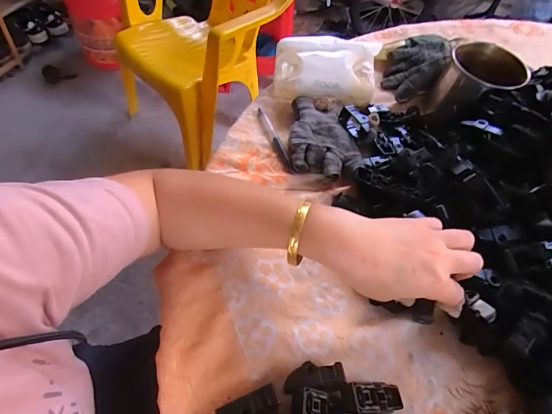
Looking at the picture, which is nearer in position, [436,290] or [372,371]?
[436,290]

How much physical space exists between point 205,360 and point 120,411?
154mm

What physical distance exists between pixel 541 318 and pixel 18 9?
1.872 metres

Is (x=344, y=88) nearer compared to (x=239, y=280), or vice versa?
(x=239, y=280)

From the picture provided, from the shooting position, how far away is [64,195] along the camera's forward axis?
26.7 cm

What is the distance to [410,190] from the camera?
1.311ft

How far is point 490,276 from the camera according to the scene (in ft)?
1.109

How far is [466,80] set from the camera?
49.0 centimetres

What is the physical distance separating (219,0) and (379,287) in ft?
4.764

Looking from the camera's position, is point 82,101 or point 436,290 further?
point 82,101

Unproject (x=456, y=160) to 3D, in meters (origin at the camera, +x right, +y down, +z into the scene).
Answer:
(0.188, -0.048, 0.394)

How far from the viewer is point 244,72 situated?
1301 mm

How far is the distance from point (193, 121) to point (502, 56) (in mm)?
916

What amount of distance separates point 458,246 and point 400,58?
0.381 metres

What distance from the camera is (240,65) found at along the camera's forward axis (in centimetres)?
126.7

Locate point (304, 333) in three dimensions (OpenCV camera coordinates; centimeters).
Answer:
(2.6, 11.6, 33.8)

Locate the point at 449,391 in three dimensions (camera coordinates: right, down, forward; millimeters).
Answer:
(151, 160, 329)

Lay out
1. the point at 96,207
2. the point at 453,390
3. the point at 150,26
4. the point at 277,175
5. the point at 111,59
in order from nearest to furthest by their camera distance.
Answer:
the point at 96,207, the point at 453,390, the point at 277,175, the point at 150,26, the point at 111,59

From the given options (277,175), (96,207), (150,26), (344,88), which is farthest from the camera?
(150,26)

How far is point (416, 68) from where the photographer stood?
1.828 ft

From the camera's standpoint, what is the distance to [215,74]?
108.1 cm

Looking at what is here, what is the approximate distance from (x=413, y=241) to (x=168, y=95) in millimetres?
1068

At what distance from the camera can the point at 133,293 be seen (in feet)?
3.574
